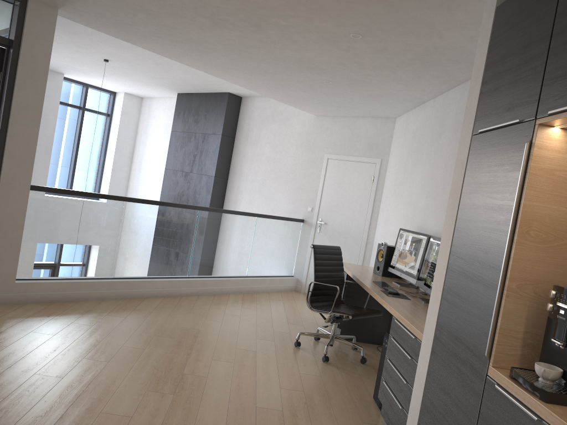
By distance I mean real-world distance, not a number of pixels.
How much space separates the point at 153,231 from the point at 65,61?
4.46 m

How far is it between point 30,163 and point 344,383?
3343mm

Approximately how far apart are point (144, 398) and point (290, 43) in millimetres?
2998

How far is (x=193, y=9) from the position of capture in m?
3.79

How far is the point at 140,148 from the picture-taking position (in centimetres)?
1073

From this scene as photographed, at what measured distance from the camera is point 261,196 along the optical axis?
26.8 ft

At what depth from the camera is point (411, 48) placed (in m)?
3.80

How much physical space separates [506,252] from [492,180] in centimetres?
41

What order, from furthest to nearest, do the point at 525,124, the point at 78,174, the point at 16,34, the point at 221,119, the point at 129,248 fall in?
1. the point at 78,174
2. the point at 221,119
3. the point at 129,248
4. the point at 16,34
5. the point at 525,124

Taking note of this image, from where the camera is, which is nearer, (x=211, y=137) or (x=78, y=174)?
(x=211, y=137)

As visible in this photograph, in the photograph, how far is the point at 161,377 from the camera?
345 cm

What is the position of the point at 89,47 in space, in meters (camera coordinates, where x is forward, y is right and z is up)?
(6.98, -2.75, 2.34)

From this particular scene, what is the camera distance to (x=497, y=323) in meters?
2.06

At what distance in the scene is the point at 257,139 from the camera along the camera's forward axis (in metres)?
8.36

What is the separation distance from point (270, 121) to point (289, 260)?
2.39 meters

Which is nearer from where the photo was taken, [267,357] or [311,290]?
[267,357]

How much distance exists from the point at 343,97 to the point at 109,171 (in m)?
6.52

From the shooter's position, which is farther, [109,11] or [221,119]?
[221,119]

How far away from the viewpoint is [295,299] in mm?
6878

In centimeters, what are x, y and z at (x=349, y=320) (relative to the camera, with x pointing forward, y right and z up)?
(523, 71, -115)

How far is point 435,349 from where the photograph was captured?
2635 millimetres

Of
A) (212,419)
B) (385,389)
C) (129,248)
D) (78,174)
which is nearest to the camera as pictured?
(212,419)

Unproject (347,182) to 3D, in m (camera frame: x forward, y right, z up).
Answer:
(7.06, 0.92, 0.43)
